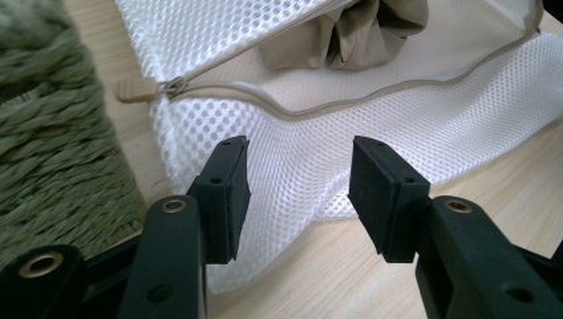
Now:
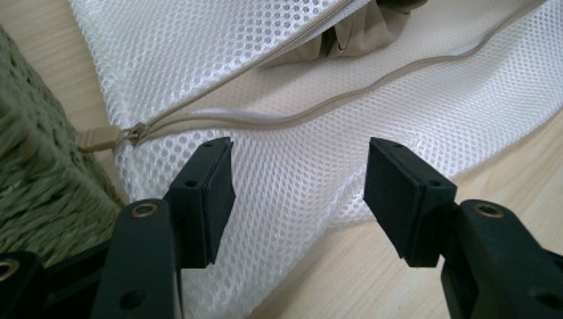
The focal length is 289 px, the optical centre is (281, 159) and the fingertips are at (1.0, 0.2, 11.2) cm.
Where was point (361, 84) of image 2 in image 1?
[356, 95]
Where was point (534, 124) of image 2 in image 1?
[503, 149]
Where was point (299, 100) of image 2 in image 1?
[299, 102]
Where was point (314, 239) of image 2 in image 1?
[302, 227]
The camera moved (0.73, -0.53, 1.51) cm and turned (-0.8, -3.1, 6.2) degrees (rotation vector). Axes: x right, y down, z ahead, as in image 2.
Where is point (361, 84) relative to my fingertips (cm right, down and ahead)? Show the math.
In image 1: (356, 95)
Lens distortion: small
Corrected for the turn = (356, 95) rotated by (0.8, 3.1, -6.2) degrees = (365, 81)
Disparity in x = 365 − 361 = 4 px, too small to triangulate
Depth by eye ≈ 19.1 cm
Right of the camera = (x − centre x) × depth / focal length = (361 − 281) × 19.1 / 289 = 5.3 cm
Down from the camera = (y − centre y) × depth / focal length = (84 − 159) × 19.1 / 289 = -5.0 cm
Offset = (right, down, depth) − fingertips = (5.3, -5.0, 19.1) − (1.0, 0.2, 11.2) = (4.3, -5.2, 7.9) cm
Is that point where the fingertips would close? no
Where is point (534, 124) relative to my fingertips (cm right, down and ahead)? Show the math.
In image 1: (503, 149)
Lens distortion: small
Corrected for the turn = (503, 149) rotated by (0.8, 3.1, -6.2) degrees = (526, 119)
Disparity in x = 526 − 534 = -8 px, too small to triangulate
Depth by eye ≈ 20.1 cm
Right of the camera ≈ 17.8 cm
Down from the camera ≈ -2.5 cm
Offset = (right, down, depth) − fingertips = (17.8, -2.5, 20.1) − (1.0, 0.2, 11.2) = (16.8, -2.7, 8.9) cm
Is that point where the fingertips would close? no
